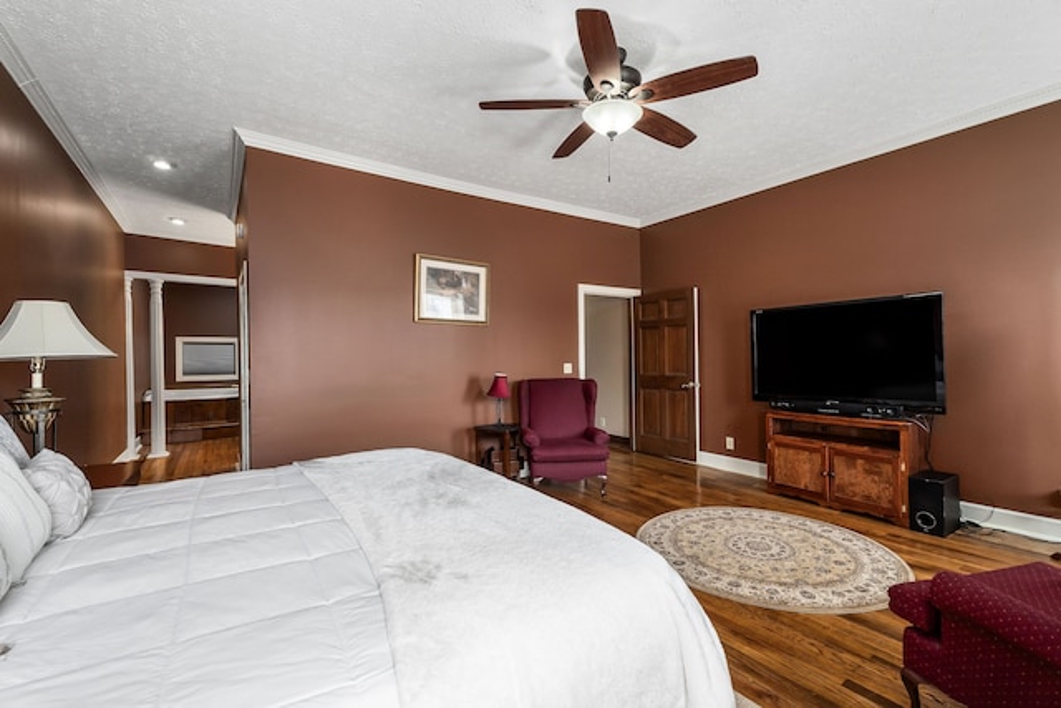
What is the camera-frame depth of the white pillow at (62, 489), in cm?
146.8
